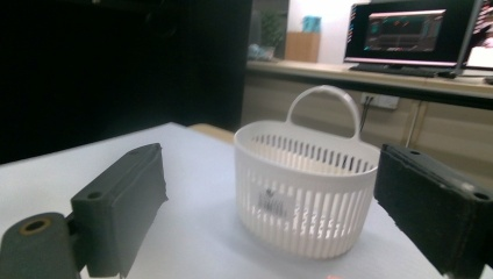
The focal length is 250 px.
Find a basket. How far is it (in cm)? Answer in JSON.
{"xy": [307, 192], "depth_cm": 21.9}
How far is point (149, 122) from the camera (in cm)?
157.0
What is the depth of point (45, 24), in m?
1.03
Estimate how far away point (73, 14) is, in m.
1.10
